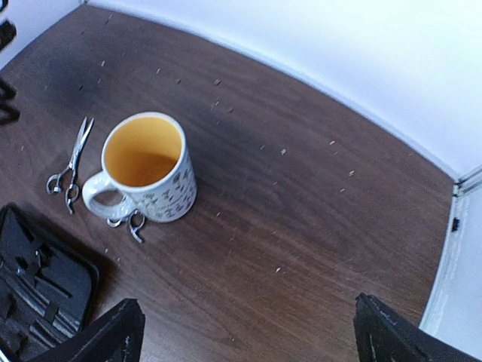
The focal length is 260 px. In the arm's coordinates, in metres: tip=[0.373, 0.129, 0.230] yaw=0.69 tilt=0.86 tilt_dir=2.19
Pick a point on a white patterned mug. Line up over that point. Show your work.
White patterned mug: pixel (146, 161)
Where the gripper would land: (233, 301)
Offset right in the picture ≈ -0.114 m
Offset up in the picture ≈ 0.167 m
Picture right, in the arm's axes = (cos(yaw), sin(yaw)) = (cos(0.69), sin(0.69)) = (0.771, 0.637)
Picture up, in the arm's axes = (-sin(yaw), cos(yaw)) = (-0.637, 0.771)
Move = offset right · picture right + offset up · picture up = -0.114 · (0.771, 0.637) + 0.167 · (-0.637, 0.771) = (-0.194, 0.056) m
Goal = tip + move = (0.373, 0.129) + (-0.194, 0.056) = (0.179, 0.185) m
Distance to move = √((-0.194)² + 0.056²) = 0.202 m
Lined up already (within 0.02 m)? 0.202 ≥ 0.02, so no
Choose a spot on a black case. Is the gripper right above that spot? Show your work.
Black case: pixel (49, 283)
Where the gripper would land: (233, 301)
Offset right in the picture ≈ -0.255 m
Offset up in the picture ≈ -0.003 m
Picture right, in the arm's axes = (cos(yaw), sin(yaw)) = (cos(0.69), sin(0.69)) = (0.771, 0.637)
Picture up, in the arm's axes = (-sin(yaw), cos(yaw)) = (-0.637, 0.771)
Move = offset right · picture right + offset up · picture up = -0.255 · (0.771, 0.637) + (-0.003) · (-0.637, 0.771) = (-0.195, -0.165) m
Goal = tip + move = (0.373, 0.129) + (-0.195, -0.165) = (0.178, -0.036) m
Distance to move = √((-0.195)² + (-0.165)²) = 0.255 m
Lined up (within 0.02 m)? 0.255 ≥ 0.02, so no
